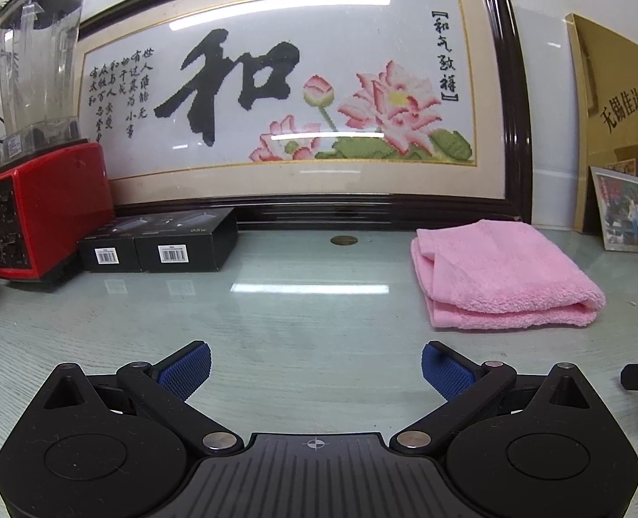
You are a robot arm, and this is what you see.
depth at pixel (259, 34) (millimetres): 419
the framed embroidery near (292, 96) farther than pixel (533, 248) by (millimetres): 138
camera distance difference pixel (130, 187) vs pixel (265, 71) (millimetres): 65
more distant of pixel (473, 302) / pixel (389, 244): pixel (389, 244)
pixel (320, 424) z distance from camera (millimetres): 176
spatial distance pixel (389, 244) to the framed embroidery near (292, 96) (millimetres): 255
